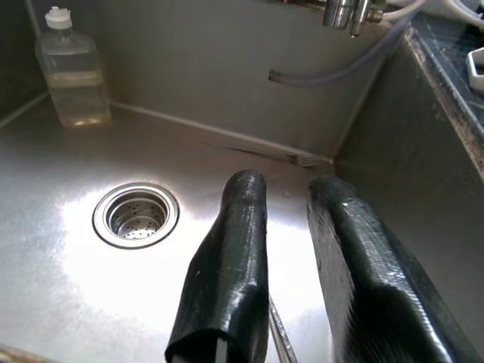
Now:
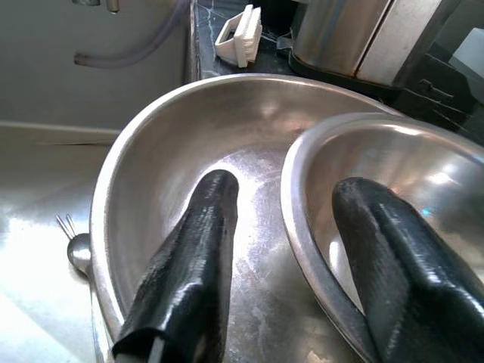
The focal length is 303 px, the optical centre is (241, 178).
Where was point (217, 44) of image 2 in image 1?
[476, 75]
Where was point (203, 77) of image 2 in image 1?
[467, 109]
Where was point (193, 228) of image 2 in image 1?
on the gripper
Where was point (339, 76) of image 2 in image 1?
out of view
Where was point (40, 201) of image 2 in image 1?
[214, 196]
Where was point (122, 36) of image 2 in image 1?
[320, 59]
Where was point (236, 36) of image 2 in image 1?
out of view
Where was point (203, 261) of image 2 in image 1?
on the gripper
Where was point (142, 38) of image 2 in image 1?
[339, 62]
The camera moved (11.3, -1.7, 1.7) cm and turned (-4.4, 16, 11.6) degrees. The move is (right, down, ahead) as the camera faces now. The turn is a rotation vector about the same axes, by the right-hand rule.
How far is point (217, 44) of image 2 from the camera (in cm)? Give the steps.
In image 1: (476, 75)
Lens distortion: small
With the camera's turn undone = (476, 75) rotated by (4.4, -16, -11.6) degrees = (344, 33)
Parallax in x = 344 - 217 = 127 px
Pixels from centre = 344 - 241 = 103 px
Depth = (focal length × move right - pixels from centre × move ahead) / parallax = (303 × 11.3 - 103 × 1.7) / 127 = (3423.9 - 175.1) / 127 = 3248.8 / 127 = 25.6 cm
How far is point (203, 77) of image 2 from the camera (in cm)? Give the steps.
In image 1: (467, 109)
Lens distortion: small
With the camera's turn undone = (467, 109) rotated by (4.4, -16, -11.6) degrees = (342, 64)
Parallax in x = 342 - 203 = 139 px
Pixels from centre = 342 - 241 = 101 px
Depth = (focal length × move right - pixels from centre × move ahead) / parallax = (303 × 11.3 - 101 × 1.7) / 139 = (3423.9 - 171.7) / 139 = 3252.2 / 139 = 23.4 cm
